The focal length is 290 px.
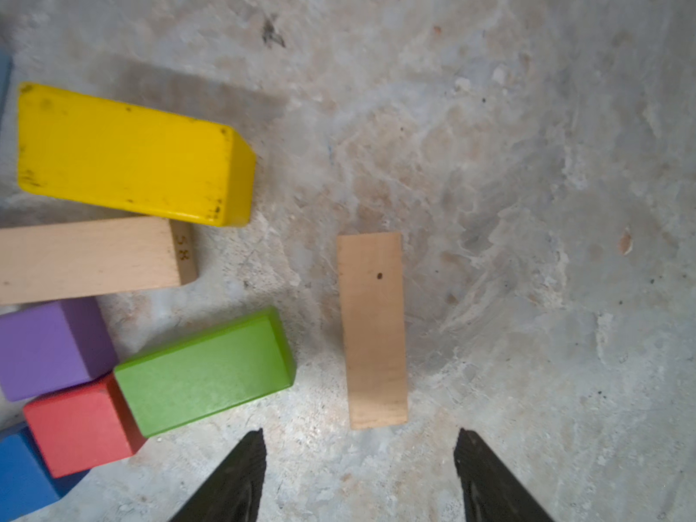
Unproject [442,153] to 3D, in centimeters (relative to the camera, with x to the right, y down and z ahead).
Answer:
(4.0, -4.2, 12.5)

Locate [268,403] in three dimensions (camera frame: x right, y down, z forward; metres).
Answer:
(-0.035, 0.060, 0.129)

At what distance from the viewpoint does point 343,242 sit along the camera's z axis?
0.111 m

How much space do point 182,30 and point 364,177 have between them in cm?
8.2

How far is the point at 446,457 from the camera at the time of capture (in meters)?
0.136

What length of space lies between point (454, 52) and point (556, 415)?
164mm

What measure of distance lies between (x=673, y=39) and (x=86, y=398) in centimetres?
27.3

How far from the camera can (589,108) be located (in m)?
0.127

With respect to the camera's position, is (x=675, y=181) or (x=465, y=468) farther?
(x=675, y=181)

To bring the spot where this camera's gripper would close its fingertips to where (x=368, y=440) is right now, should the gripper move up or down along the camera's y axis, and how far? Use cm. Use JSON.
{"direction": "down", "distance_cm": 2.3}

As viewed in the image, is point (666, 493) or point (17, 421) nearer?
point (17, 421)

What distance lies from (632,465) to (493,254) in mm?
137

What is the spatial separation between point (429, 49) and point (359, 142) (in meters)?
0.044

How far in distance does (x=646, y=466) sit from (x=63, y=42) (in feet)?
1.041

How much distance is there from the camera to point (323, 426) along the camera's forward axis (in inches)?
5.19

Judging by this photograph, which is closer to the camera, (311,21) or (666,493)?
(311,21)

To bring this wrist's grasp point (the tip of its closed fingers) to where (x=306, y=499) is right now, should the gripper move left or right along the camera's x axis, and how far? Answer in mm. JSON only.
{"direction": "left", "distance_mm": 23}

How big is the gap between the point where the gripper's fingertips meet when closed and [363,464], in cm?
5.6

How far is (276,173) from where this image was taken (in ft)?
0.399

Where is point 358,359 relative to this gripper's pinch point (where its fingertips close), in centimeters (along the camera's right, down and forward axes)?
(0.1, -1.9, 2.5)

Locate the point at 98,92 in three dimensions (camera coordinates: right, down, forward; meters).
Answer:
(-0.091, -0.058, 0.116)

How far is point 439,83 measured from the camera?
0.402ft

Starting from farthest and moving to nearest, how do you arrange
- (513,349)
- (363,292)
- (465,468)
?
(513,349) > (363,292) > (465,468)

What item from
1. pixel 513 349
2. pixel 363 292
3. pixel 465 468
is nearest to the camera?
pixel 465 468

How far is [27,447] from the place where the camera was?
110 mm

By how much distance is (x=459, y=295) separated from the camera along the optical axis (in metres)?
0.130

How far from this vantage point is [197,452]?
12.9 cm
